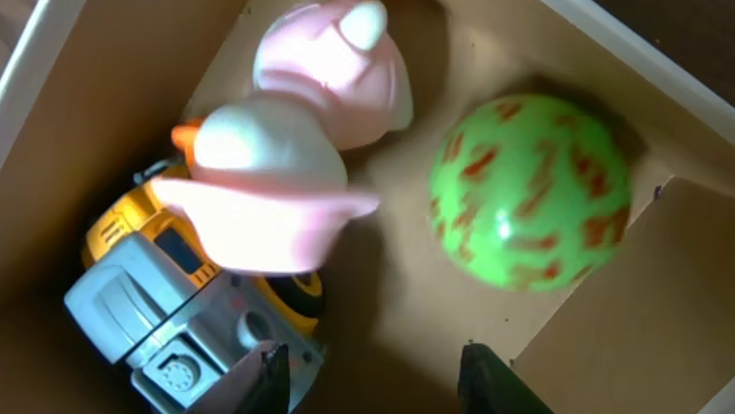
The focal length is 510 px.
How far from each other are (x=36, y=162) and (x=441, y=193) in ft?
0.402

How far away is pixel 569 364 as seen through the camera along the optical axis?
18.7 centimetres

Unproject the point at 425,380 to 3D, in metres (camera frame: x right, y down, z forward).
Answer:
(0.027, 0.079, 0.233)

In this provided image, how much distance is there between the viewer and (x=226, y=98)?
0.215 meters

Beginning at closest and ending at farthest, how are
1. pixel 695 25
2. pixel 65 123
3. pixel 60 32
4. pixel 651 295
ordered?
1. pixel 60 32
2. pixel 65 123
3. pixel 651 295
4. pixel 695 25

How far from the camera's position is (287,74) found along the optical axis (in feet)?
0.526

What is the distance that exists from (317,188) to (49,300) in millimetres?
124

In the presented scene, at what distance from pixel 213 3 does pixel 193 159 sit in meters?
0.062

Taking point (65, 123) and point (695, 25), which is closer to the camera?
point (65, 123)

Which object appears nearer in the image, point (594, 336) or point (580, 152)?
point (580, 152)

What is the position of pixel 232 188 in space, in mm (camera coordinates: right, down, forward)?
(-39, -5, 146)

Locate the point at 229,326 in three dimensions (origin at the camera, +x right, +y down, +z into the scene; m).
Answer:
(-0.044, 0.039, 0.166)

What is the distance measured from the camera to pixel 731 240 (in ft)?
0.488

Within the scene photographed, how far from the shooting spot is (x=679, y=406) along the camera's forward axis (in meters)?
0.131

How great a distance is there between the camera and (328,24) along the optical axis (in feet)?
0.512

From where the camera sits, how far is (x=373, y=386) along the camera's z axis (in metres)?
0.237

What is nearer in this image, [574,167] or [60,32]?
[60,32]

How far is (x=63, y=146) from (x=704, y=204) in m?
0.207

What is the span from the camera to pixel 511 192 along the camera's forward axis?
0.158m

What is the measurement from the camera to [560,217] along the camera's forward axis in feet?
0.514

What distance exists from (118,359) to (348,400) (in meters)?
0.111

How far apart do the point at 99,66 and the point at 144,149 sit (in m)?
0.067

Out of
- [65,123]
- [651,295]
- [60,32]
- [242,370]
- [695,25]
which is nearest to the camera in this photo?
[242,370]
